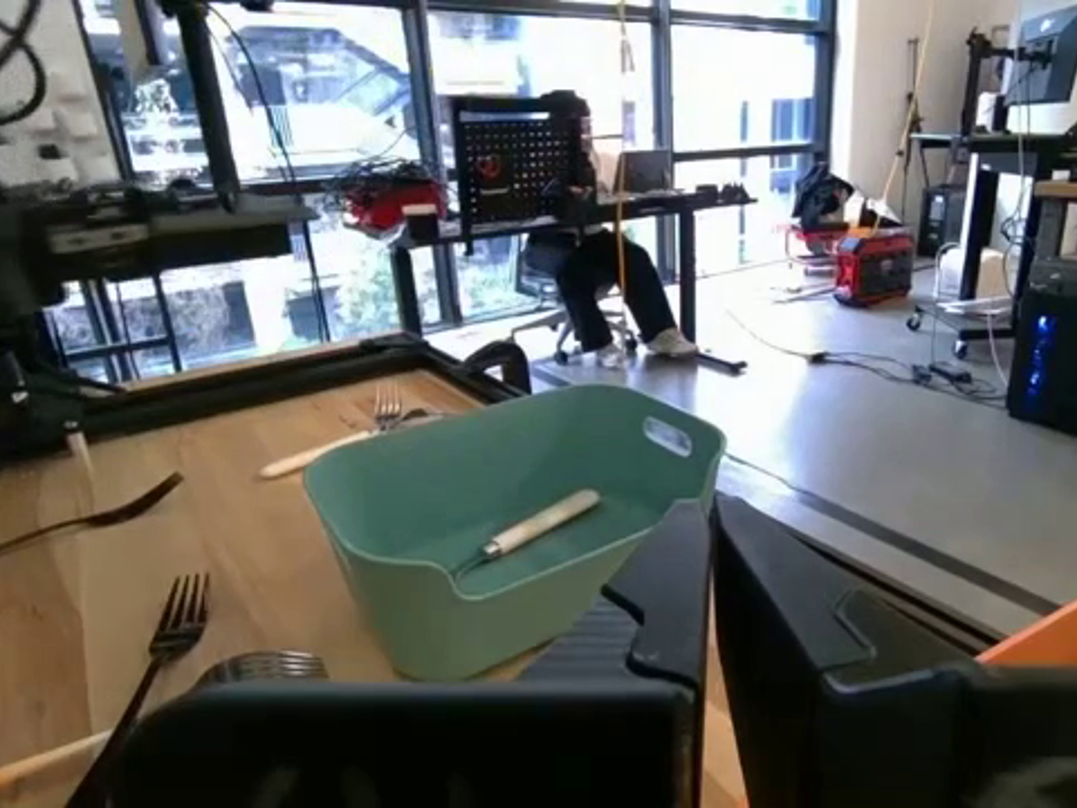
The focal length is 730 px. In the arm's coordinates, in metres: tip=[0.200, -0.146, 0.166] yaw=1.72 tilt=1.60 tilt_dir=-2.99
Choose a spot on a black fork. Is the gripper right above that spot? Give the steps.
Black fork: at (185, 613)
Spot straight below the gripper: below the image
Offset right in the image ≈ -0.266 m
Offset up in the image ≈ 0.240 m
Image right, in the arm's axes = (cos(yaw), sin(yaw)) = (cos(1.72), sin(1.72)) = (-0.149, 0.989)
Image up, in the arm's axes = (-sin(yaw), cos(yaw)) = (-0.989, -0.149)
Move = offset right × image right + offset up × image up = -0.266 × (-0.149, 0.989) + 0.240 × (-0.989, -0.149) = (-0.198, -0.299) m
Target = tip + move = (0.200, -0.146) + (-0.198, -0.299) = (0.002, -0.445) m
Distance to move = √((-0.198)² + (-0.299)²) = 0.359 m
Lined up (within 0.02 m)? 0.359 ≥ 0.02, so no
